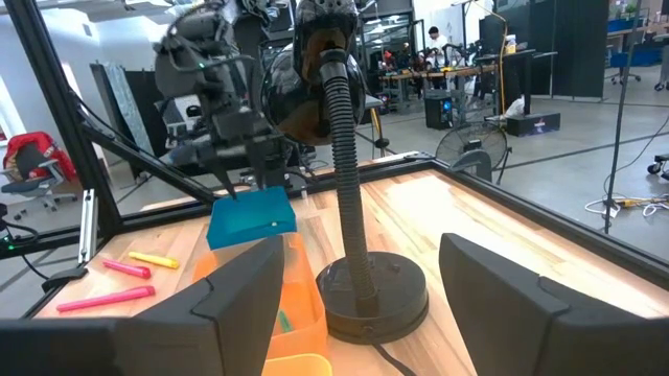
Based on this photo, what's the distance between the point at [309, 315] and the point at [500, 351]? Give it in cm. 33.2 cm
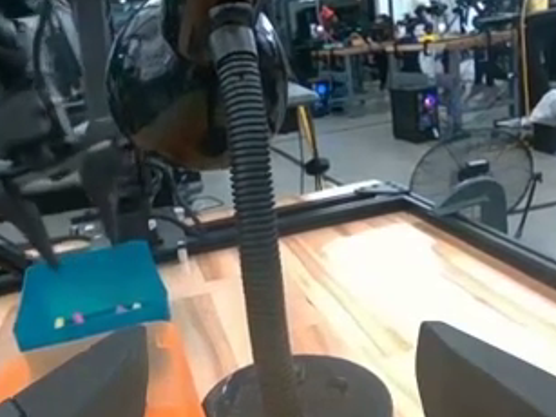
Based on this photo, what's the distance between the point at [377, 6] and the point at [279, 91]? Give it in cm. 509.9 cm
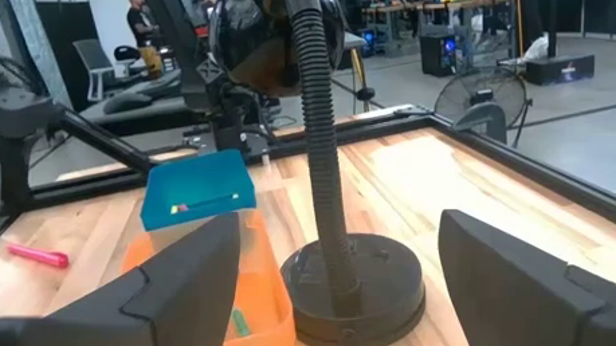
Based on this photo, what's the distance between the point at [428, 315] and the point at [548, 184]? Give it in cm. 28.1 cm
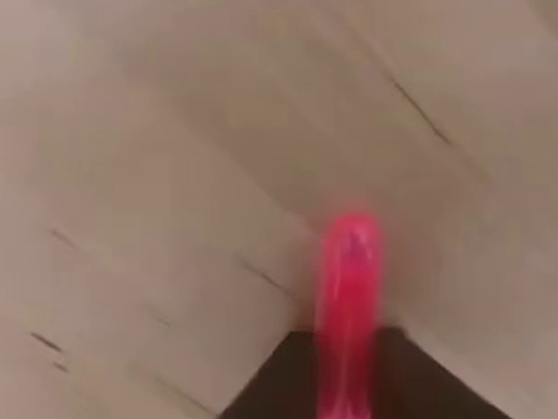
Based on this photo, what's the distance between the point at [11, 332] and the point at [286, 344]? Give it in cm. 5.0 cm
